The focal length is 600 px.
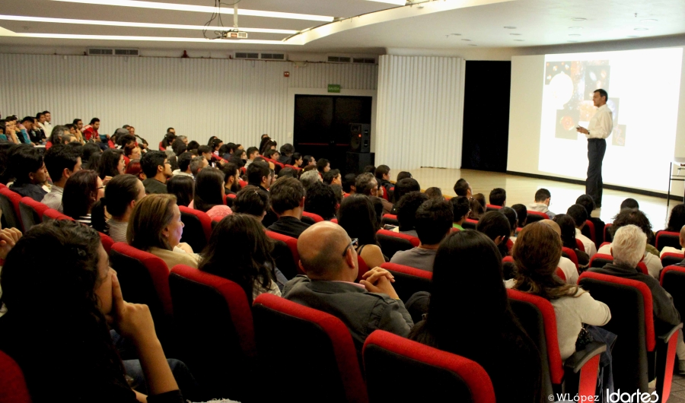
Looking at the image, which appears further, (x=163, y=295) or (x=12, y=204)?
(x=12, y=204)

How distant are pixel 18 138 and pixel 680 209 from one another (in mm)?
10820

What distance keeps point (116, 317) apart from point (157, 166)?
3.74m

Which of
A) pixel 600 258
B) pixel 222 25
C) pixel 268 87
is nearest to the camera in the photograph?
pixel 600 258

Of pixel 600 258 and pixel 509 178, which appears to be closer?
pixel 600 258

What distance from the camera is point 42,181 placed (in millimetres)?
4734

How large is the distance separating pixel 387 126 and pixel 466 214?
33.7 feet

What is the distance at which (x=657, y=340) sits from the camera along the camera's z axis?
9.80 ft

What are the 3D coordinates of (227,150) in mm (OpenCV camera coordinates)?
(-2185, -973, 11336)

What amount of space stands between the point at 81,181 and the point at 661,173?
388 inches

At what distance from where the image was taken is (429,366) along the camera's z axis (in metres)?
1.41

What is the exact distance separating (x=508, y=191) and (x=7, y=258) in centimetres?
989

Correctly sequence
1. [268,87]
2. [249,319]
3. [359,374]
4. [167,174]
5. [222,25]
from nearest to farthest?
[359,374]
[249,319]
[167,174]
[222,25]
[268,87]

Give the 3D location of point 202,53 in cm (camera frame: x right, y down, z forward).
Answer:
(-366, -386, 1560)

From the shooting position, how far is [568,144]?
39.4 ft

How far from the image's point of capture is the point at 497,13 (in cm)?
852

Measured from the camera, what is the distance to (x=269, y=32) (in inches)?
481

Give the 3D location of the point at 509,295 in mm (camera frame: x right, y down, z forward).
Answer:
(627, 353, 2244)

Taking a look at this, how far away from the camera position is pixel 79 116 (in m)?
15.5

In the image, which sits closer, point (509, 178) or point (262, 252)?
point (262, 252)

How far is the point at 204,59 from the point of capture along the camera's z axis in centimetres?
1561

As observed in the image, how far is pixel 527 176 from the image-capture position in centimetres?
1309

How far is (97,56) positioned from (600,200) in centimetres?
1253
